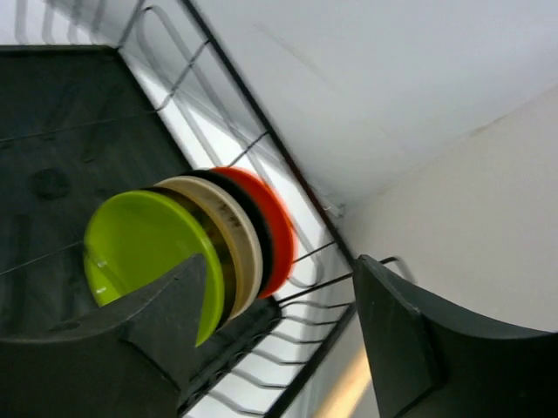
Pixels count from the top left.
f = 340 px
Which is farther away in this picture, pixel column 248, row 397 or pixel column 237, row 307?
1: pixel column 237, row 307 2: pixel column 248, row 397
2

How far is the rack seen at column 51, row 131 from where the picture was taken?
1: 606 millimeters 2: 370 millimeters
2

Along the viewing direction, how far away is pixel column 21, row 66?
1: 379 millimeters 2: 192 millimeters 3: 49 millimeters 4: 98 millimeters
1

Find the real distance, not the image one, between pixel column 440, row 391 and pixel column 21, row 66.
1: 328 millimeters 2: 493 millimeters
2

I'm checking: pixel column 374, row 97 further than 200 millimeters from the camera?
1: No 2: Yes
2

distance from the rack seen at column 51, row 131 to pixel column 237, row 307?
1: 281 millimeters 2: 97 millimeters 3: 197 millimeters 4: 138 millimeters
1

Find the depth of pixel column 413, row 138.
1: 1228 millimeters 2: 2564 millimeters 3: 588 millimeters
3

